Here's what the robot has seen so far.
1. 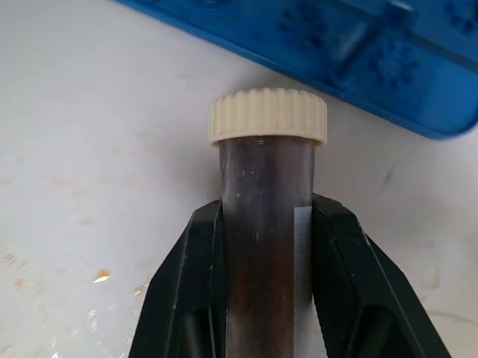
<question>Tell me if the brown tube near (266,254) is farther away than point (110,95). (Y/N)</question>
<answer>N</answer>
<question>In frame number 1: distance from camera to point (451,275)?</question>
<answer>Roughly 116 mm from the viewpoint.</answer>
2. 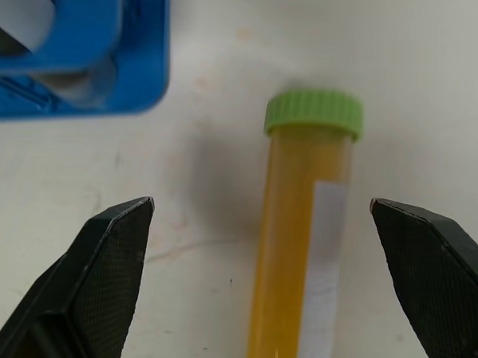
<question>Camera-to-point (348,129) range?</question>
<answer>Close to 110 mm.</answer>
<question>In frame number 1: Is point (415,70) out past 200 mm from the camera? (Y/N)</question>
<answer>N</answer>
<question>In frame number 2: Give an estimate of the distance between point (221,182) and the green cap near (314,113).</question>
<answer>I'd say 49 mm.</answer>
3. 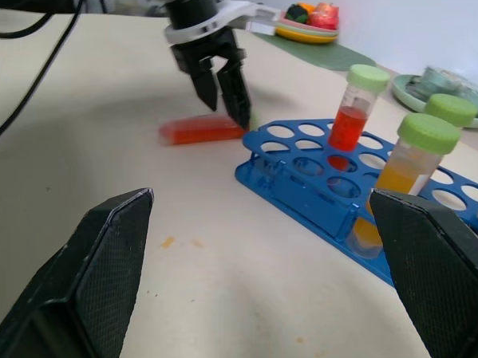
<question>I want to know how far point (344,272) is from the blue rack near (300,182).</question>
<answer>Roughly 78 mm.</answer>
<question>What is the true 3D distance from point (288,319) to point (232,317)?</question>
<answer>About 37 mm, straight-line.</answer>
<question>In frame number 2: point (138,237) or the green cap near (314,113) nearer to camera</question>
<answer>That's point (138,237).</answer>
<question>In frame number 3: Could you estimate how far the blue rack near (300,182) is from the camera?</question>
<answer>Somewhere near 258 mm.</answer>
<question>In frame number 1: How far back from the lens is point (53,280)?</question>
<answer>I'd estimate 105 mm.</answer>
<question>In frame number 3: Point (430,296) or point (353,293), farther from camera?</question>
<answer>Point (353,293) is farther.</answer>
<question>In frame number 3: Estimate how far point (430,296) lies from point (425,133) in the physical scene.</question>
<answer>Close to 139 mm.</answer>
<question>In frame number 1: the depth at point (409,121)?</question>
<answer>The depth is 112 mm.</answer>
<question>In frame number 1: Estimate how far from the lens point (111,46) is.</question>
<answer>That's 111 mm.</answer>
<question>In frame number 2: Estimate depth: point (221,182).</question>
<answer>It's roughly 134 mm from the lens.</answer>
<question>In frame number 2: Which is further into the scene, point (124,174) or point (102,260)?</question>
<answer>It would be point (124,174).</answer>
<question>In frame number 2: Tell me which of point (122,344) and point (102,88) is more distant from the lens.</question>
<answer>I'd go with point (102,88).</answer>
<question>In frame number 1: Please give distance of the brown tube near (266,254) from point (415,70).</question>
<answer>84 mm or so.</answer>
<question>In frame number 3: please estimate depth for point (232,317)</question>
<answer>The depth is 201 mm.</answer>
